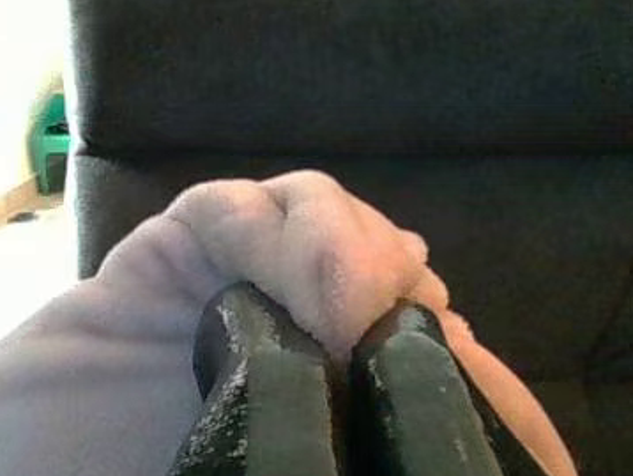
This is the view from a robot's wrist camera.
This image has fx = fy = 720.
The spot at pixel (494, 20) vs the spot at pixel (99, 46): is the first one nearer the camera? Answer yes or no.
Yes
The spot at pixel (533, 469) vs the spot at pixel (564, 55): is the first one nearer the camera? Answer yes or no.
Yes
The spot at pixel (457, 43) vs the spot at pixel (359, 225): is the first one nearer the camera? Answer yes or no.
No
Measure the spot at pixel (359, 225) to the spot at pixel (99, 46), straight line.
~64.9 cm
